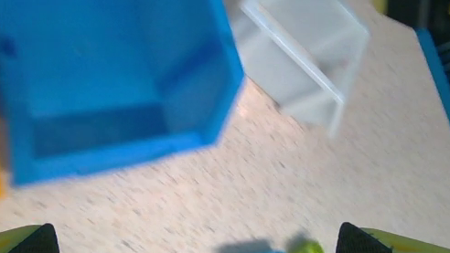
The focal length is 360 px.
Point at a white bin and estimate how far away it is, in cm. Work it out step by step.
Pixel: (309, 19)
Edge pixels: (259, 86), (344, 5)
Size in the image = sqrt((344 - 259)**2 + (86 - 5)**2) = 117 px
Actual size ~ 13.2 cm
Distance = focal length * actual size / size in the image = 360 * 13.2 / 117 = 40.6 cm
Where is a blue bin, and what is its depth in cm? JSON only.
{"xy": [114, 67], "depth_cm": 32.2}
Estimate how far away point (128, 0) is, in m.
0.348
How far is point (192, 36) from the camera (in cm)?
27.9
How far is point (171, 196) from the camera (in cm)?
31.8
